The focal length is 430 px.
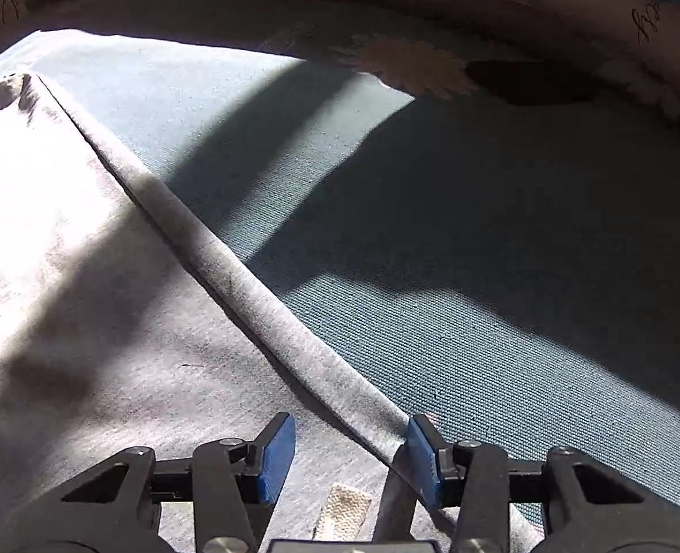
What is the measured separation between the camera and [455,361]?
0.175 metres

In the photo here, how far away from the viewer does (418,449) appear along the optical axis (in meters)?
0.122

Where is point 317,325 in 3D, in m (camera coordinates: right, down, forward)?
(-0.010, 0.022, 0.188)

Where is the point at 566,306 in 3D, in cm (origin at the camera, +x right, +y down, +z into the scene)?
(11.3, 1.3, 19.3)

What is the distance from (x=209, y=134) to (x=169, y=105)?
70mm

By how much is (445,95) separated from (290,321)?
0.799 feet

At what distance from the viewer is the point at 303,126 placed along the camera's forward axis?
287mm

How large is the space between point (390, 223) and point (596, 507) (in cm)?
18.4

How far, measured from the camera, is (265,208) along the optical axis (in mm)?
237

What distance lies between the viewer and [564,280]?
0.670 feet

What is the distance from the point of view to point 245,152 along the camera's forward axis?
0.882 ft

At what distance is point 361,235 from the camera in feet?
0.731

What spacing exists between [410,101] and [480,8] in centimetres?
25.7

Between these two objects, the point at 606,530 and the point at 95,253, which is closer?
the point at 606,530

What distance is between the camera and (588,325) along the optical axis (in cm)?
18.6

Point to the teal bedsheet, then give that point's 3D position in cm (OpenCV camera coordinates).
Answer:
(542,287), at (10.2, 0.3, 20.1)

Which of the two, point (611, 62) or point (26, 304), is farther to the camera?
point (611, 62)

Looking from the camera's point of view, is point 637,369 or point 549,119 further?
point 549,119
